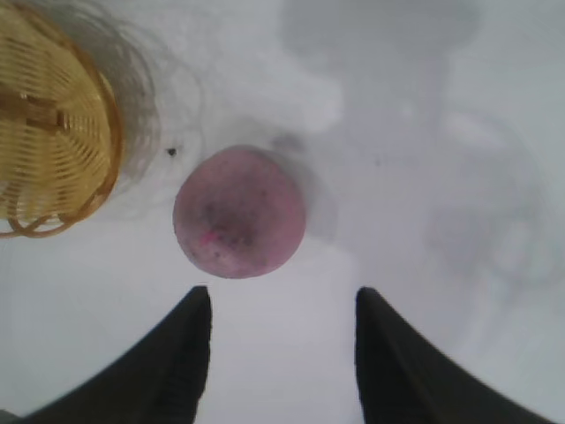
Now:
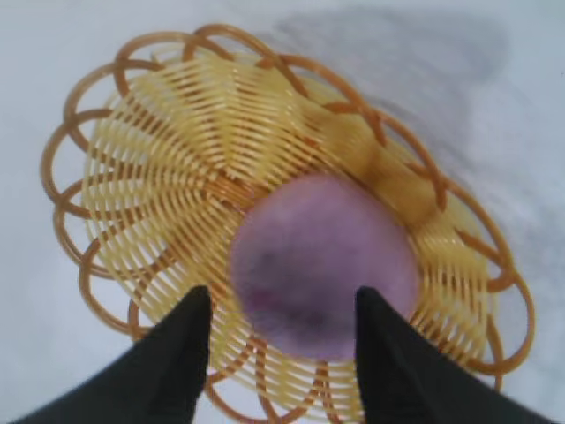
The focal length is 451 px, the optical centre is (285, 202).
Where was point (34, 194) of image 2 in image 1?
out of view
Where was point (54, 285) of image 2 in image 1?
out of view
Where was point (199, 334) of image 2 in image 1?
on the gripper
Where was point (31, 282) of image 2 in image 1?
out of view
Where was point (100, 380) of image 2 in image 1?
on the gripper
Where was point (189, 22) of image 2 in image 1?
out of view
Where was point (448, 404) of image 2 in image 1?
on the gripper
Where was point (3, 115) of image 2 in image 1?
out of view
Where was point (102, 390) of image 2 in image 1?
on the gripper
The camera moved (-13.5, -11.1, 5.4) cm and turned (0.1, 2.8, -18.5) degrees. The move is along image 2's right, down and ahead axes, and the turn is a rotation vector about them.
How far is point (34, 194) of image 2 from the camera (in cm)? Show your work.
Match in image 1: out of view, so can't triangulate
Depth ≈ 21.0 cm
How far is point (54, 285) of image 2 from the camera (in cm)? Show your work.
Match in image 1: out of view, so can't triangulate
Depth ≈ 22.0 cm
